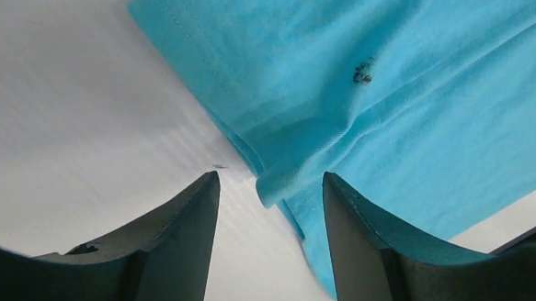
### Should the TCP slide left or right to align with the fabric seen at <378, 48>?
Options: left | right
right

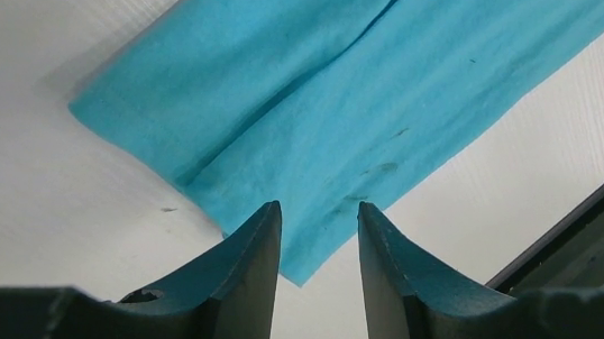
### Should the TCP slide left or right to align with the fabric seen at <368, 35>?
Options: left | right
right

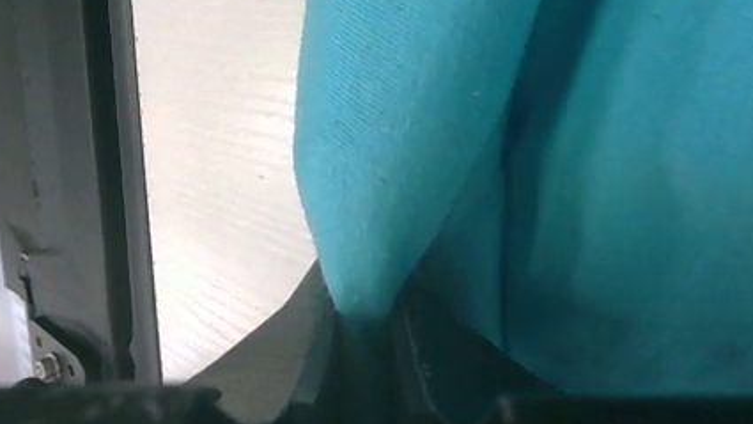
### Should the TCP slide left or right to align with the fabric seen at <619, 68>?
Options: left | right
right

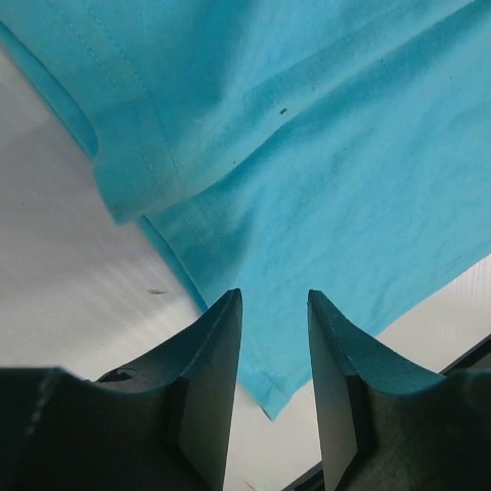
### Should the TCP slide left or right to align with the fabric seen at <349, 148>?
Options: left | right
right

